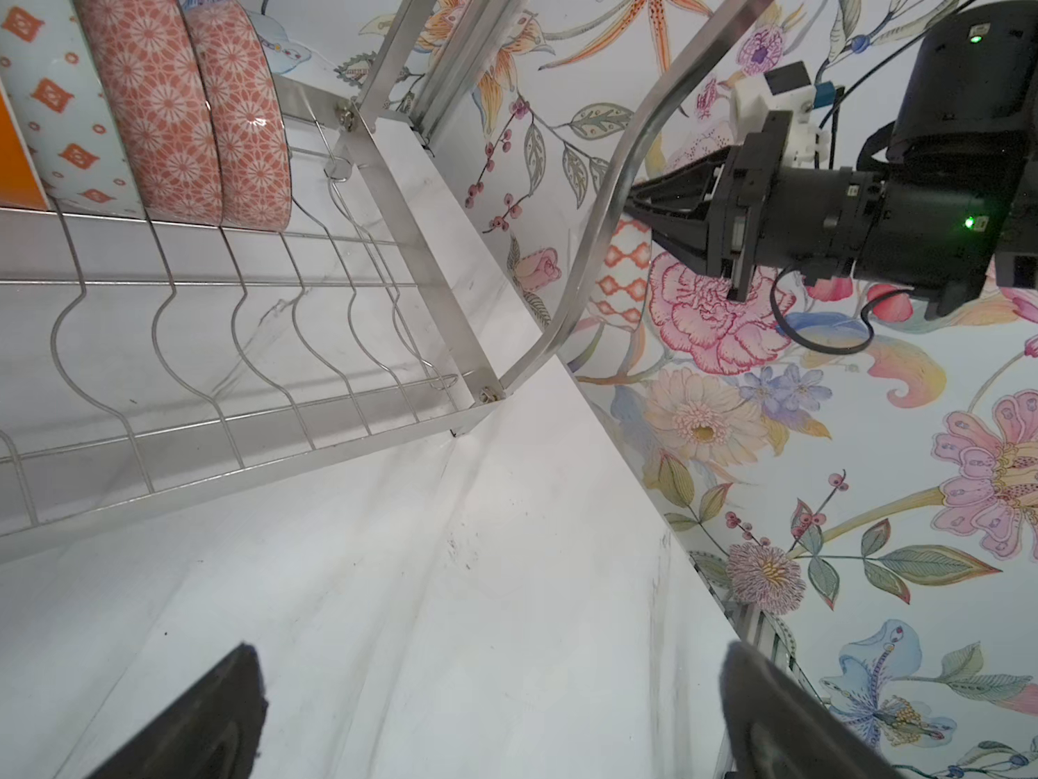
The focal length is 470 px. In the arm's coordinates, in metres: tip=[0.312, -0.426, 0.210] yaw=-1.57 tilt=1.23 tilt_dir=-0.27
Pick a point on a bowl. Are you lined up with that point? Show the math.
Bowl: at (35, 39)
Where the gripper would land if lowered straight down: (231, 751)
Offset right in the image ≈ -0.171 m
Offset up in the image ≈ 0.203 m
Image right, in the arm's axes = (cos(yaw), sin(yaw)) = (cos(-1.57), sin(-1.57)) = (0.001, -1.000)
Image up, in the arm's axes = (-sin(yaw), cos(yaw)) = (1.000, 0.001)
Move = offset right × image right + offset up × image up = -0.171 × (0.001, -1.000) + 0.203 × (1.000, 0.001) = (0.203, 0.171) m
New position = tip + move = (0.312, -0.426) + (0.203, 0.171) = (0.515, -0.255) m
Length of the move = √(0.203² + 0.171²) = 0.265 m
Lined up (within 0.02 m)? 0.265 ≥ 0.02, so no
